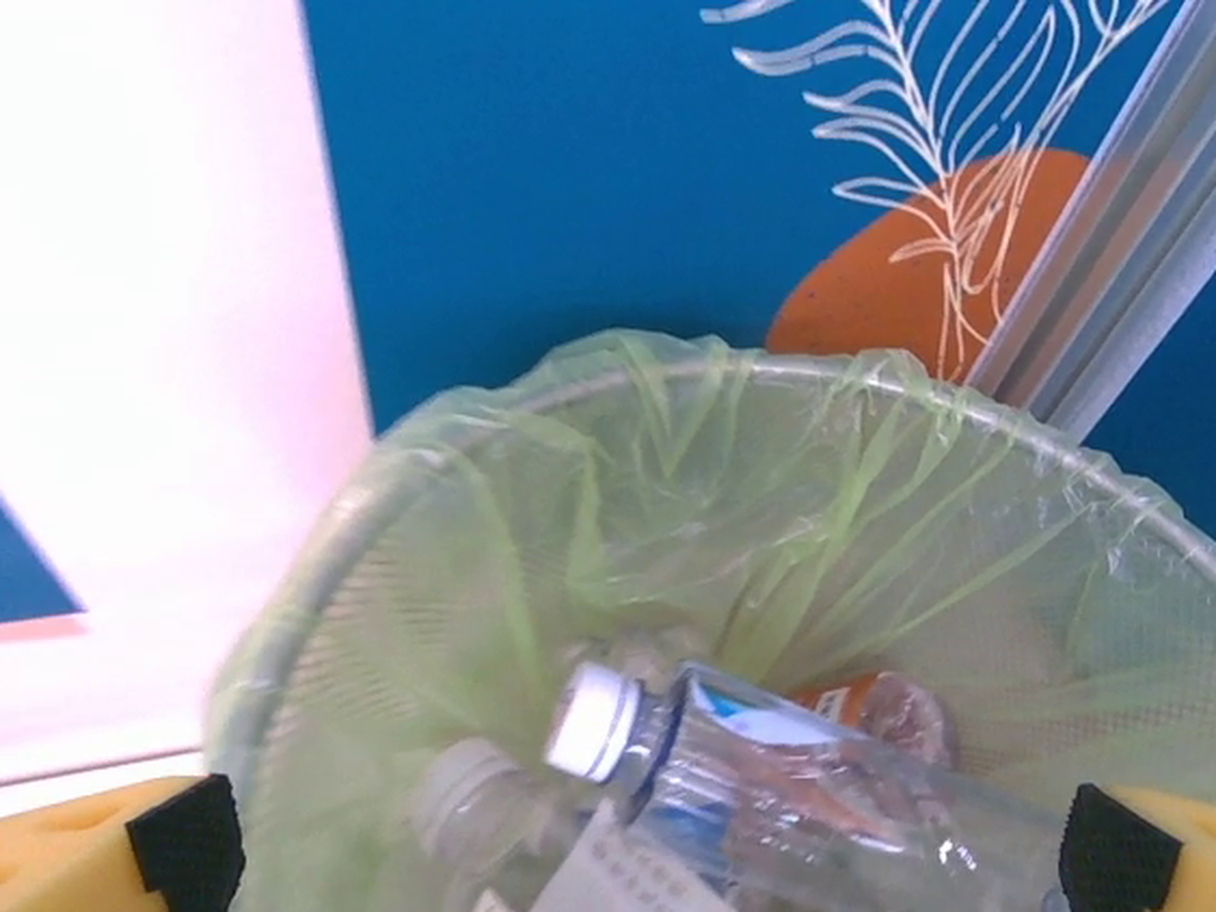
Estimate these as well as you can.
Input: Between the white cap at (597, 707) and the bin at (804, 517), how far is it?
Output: It's about 9.5 cm.
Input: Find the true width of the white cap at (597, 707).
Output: Maybe 2.1 cm.
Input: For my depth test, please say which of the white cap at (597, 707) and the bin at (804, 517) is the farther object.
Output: Looks like the bin.
